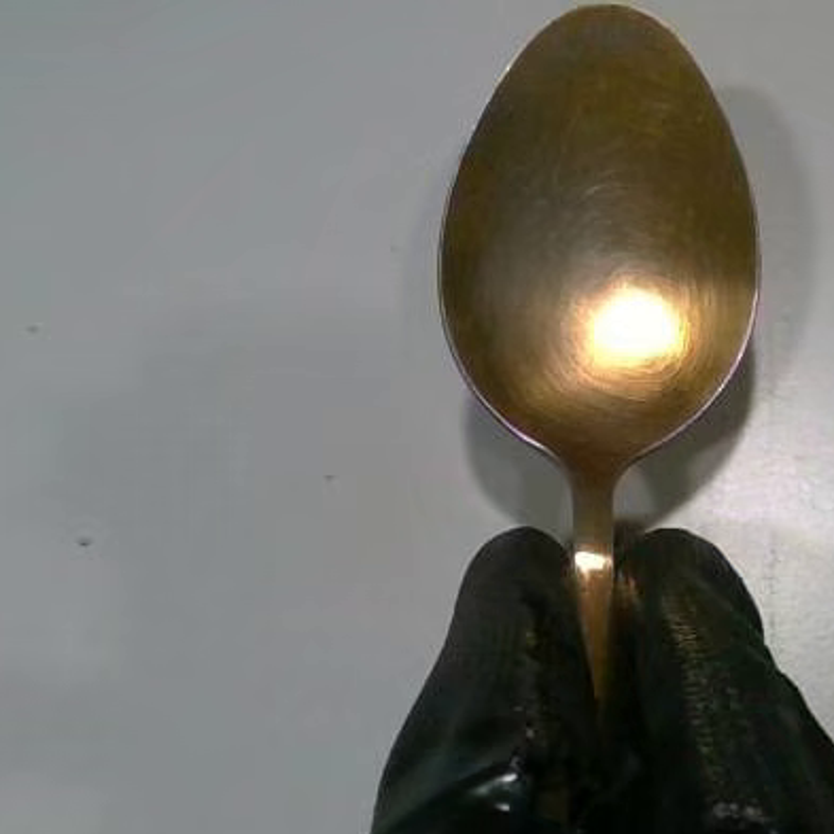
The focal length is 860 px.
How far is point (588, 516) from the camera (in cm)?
10.0
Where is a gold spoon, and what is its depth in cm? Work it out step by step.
Position in the image: (603, 274)
Endpoints: (438, 279), (716, 394)
Apparent size = √((716 − 438)² + (394 − 279)²) = 301 px
True size ≈ 3.9 cm
Depth = focal length × true size ÷ apparent size = 860 × 3.9 ÷ 301 = 11.1 cm
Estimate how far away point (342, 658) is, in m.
0.116
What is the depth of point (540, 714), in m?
0.065
